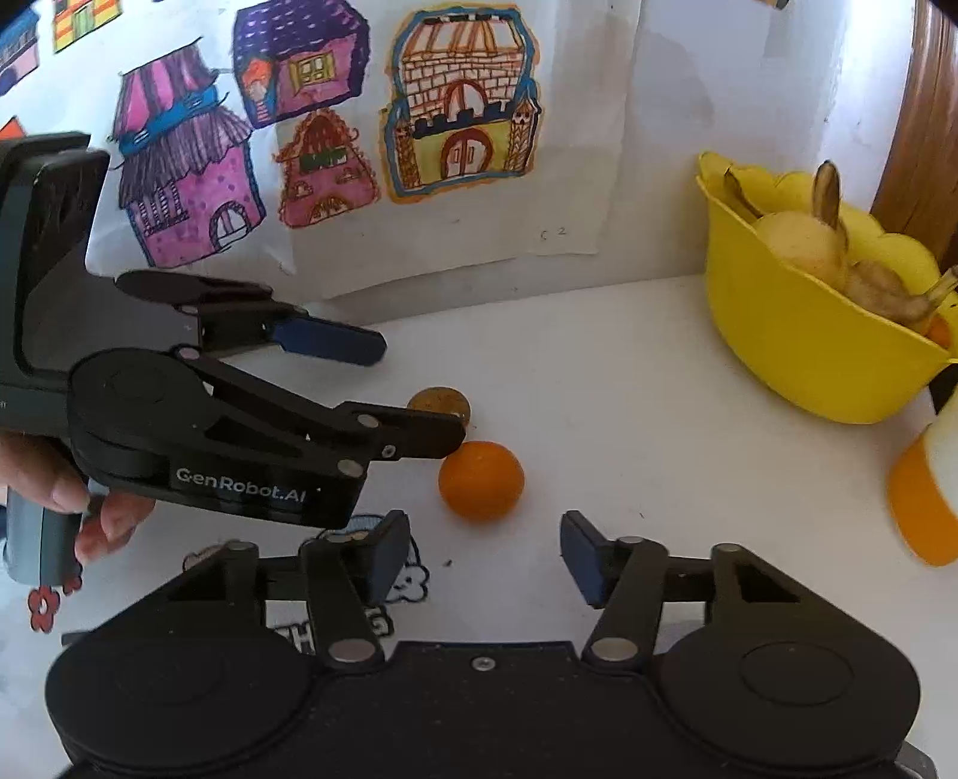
[request] Judging by the image, how wide do you think the orange at pixel column 480, row 480 is, in cm? No need to be exact. Digits only.
[reply] 3
[request] Checking: how far is the yellow bowl from my camera right now, in cm? No need to be exact. Digits only.
[reply] 17
[request] I'd like the distance from the camera to the orange at pixel column 480, row 480. [cm] No need to be exact. Digits only.
[reply] 17
